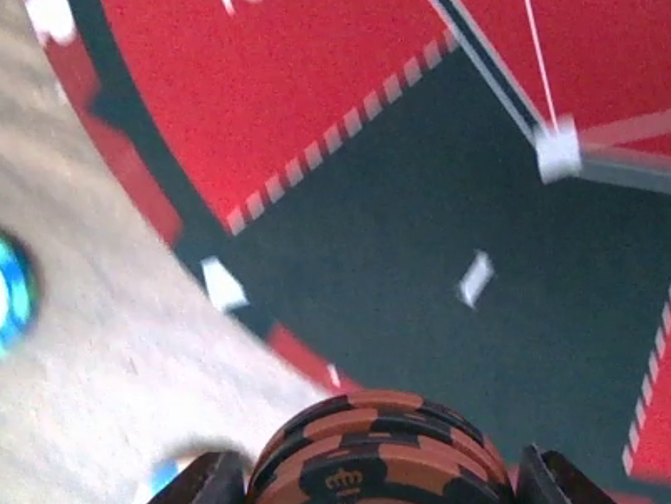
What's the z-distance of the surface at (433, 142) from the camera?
19 cm.

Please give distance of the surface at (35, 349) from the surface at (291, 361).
8 cm.

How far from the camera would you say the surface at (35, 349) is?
21 cm.

